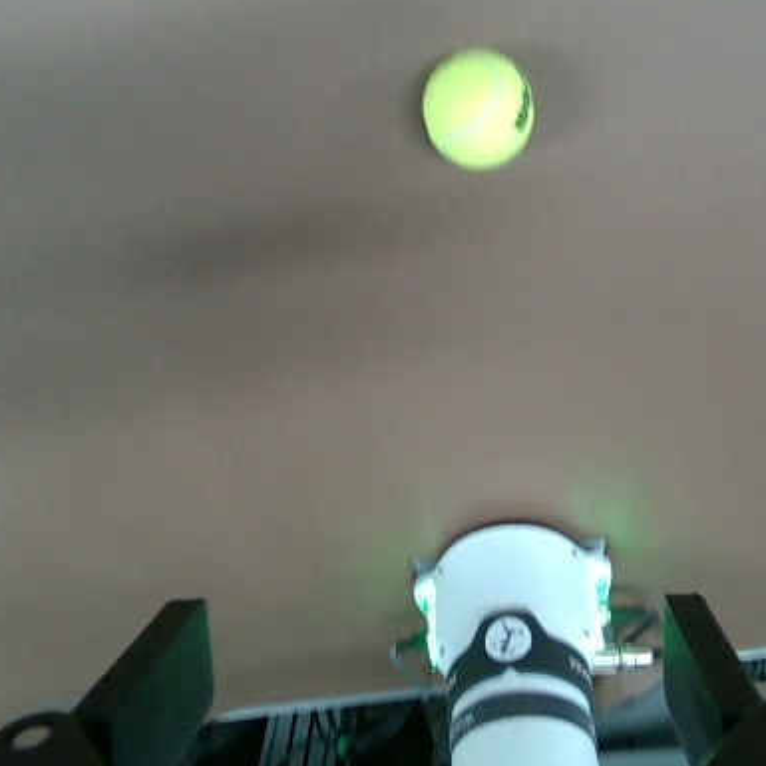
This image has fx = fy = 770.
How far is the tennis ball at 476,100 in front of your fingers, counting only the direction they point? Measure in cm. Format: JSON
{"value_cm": 29.9}
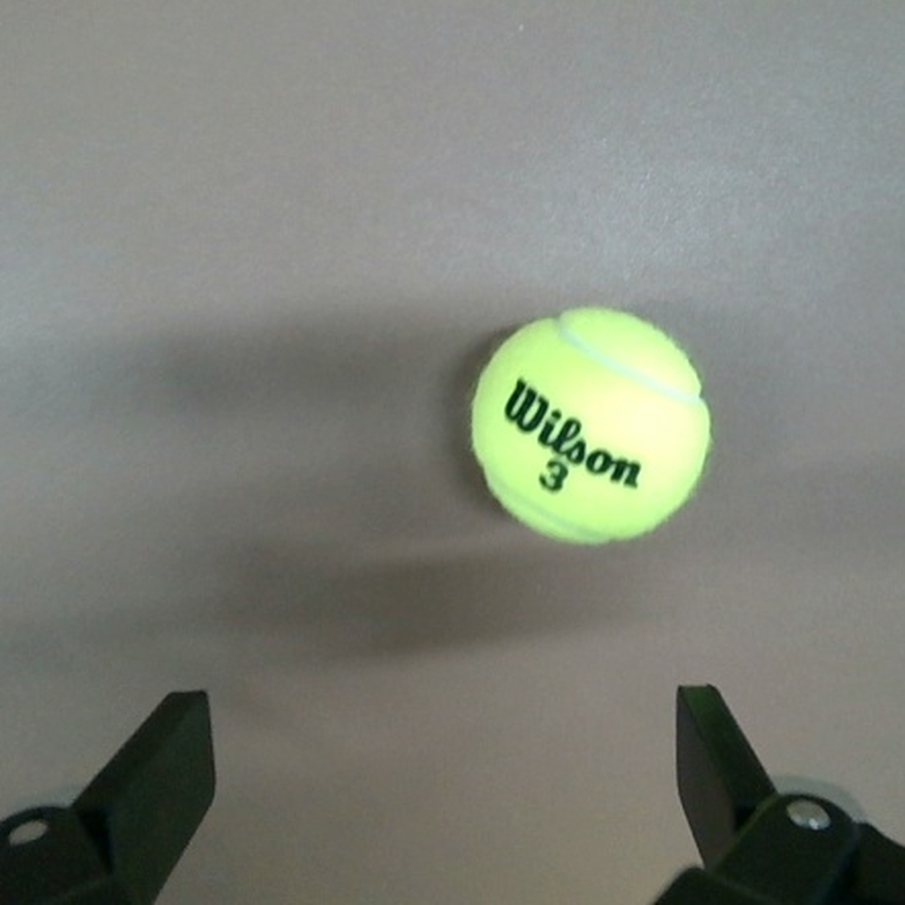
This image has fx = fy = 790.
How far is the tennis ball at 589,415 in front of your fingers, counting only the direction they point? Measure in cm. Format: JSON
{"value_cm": 4.8}
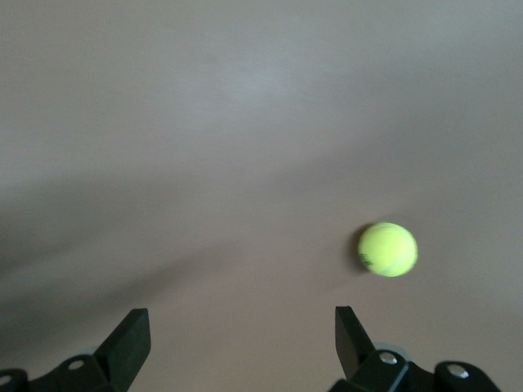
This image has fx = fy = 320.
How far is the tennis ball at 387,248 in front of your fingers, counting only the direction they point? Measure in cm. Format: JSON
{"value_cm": 21.5}
